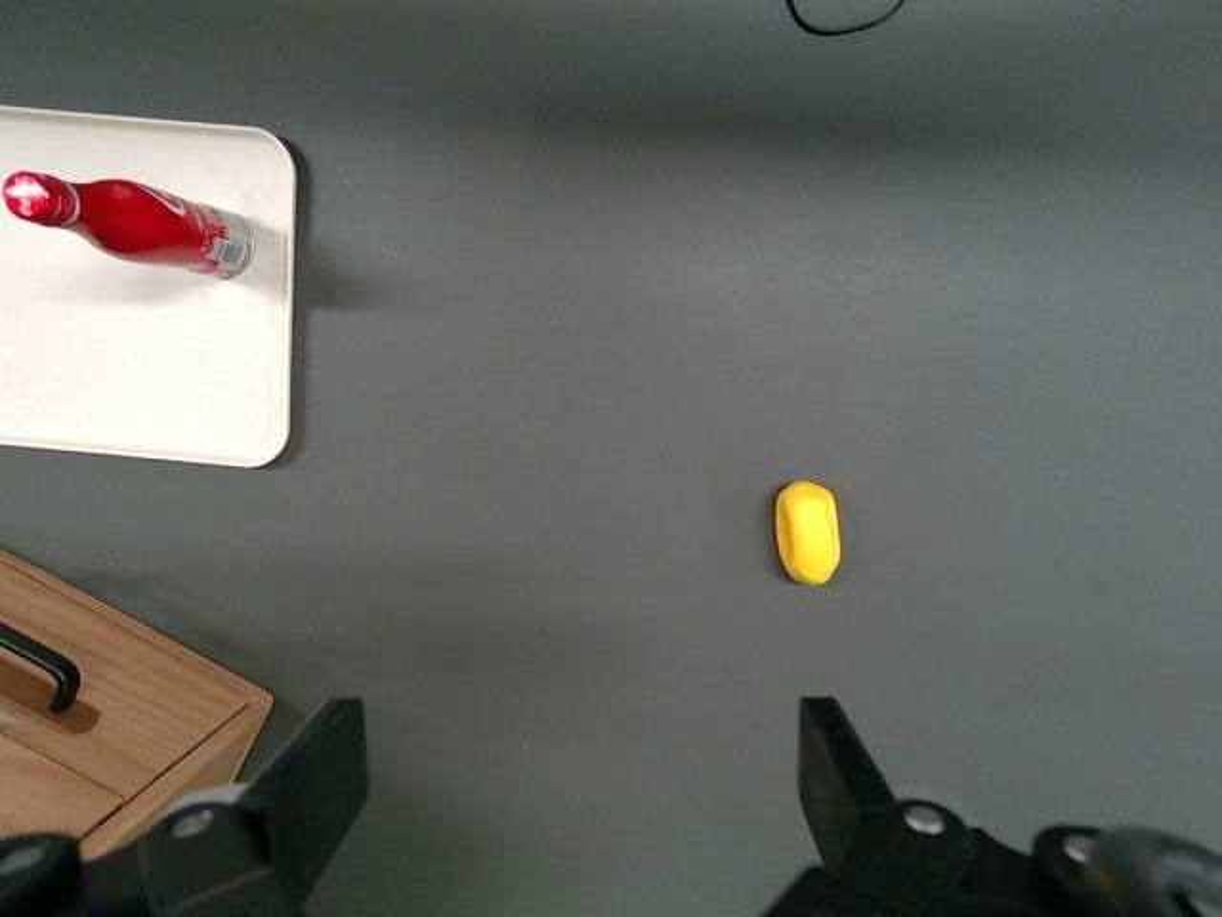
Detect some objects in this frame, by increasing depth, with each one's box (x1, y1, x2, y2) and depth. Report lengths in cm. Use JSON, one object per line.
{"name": "red bottle", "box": [4, 172, 254, 279], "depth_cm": 46.5}
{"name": "wooden drawer box", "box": [0, 550, 271, 858], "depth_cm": 54.2}
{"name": "yellow plastic object", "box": [775, 481, 840, 585], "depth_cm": 56.1}
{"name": "white tray", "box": [0, 107, 296, 468], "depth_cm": 60.0}

